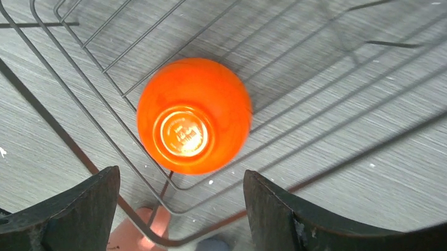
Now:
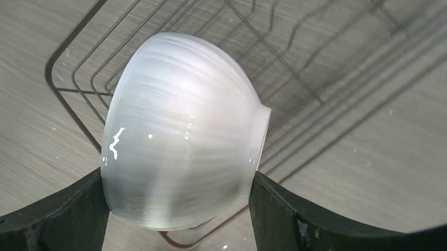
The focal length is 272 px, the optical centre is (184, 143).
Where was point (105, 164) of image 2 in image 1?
moved
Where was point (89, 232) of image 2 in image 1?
on the gripper
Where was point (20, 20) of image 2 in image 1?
out of view
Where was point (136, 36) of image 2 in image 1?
out of view
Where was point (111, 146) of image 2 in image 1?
moved
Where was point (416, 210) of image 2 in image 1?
[434, 131]
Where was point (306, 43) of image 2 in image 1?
out of view
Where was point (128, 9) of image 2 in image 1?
out of view
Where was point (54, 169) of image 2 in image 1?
out of view
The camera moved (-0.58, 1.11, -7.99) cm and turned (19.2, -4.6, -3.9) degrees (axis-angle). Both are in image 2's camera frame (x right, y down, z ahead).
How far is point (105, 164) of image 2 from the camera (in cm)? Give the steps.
Same point in image 1: it moved, so can't triangulate
Depth by eye ≈ 12.1 cm
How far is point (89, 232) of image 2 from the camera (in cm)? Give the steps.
Same point in image 1: it moves with the camera, so can't triangulate
Depth by eye ≈ 11.0 cm
